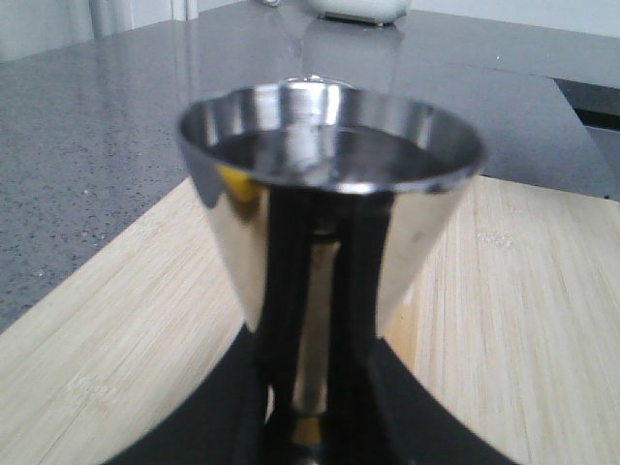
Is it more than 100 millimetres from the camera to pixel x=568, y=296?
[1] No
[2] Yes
2
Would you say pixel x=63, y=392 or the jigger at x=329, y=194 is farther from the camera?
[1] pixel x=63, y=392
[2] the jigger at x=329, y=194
1
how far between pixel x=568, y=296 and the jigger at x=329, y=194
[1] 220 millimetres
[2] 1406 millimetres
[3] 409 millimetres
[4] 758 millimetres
1
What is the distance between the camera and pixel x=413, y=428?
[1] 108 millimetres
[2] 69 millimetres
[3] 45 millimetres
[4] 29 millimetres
2
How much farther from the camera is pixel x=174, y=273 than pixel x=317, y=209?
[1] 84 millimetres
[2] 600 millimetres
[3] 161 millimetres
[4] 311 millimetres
3
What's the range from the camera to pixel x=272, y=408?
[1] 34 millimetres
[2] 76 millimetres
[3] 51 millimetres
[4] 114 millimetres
2
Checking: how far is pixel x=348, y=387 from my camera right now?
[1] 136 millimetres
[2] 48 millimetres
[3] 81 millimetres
3
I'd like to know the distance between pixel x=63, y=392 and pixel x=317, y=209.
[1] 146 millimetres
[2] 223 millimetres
1
